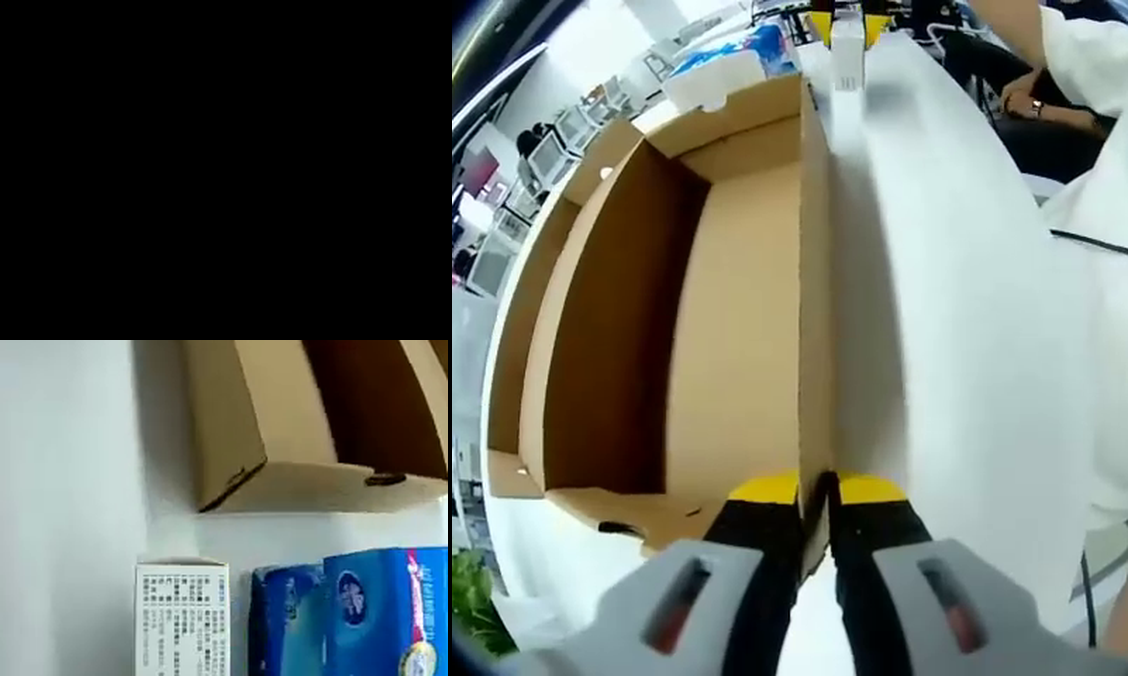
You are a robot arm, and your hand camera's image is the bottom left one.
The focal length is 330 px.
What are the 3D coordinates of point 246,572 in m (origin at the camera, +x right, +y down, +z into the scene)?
(0.015, 0.042, 0.214)

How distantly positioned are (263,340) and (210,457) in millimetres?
161

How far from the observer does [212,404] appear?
0.185 meters

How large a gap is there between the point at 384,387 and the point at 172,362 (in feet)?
0.563

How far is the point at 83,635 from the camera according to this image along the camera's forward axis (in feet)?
0.547

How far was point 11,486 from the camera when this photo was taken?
0.566 ft

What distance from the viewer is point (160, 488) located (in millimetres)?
207

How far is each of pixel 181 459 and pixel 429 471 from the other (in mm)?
178

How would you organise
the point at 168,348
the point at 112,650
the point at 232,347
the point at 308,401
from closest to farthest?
the point at 232,347 → the point at 112,650 → the point at 168,348 → the point at 308,401

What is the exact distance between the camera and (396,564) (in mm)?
112

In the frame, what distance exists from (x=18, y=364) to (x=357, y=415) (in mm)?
277

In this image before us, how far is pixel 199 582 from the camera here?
89mm

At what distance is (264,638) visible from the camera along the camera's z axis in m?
0.183

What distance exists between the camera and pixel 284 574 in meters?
0.181

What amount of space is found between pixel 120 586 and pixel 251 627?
0.283 ft

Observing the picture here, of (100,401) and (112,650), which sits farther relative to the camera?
(100,401)

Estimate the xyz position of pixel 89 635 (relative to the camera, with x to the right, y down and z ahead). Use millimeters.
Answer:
(-77, 73, 168)

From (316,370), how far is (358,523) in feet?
0.486

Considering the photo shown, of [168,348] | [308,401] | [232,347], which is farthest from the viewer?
[308,401]

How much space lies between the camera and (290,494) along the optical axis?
0.185 metres

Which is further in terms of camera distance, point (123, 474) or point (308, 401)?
point (308, 401)

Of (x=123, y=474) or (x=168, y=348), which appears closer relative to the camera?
(x=123, y=474)

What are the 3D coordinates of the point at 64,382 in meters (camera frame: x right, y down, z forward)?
(-0.108, -0.095, 0.203)
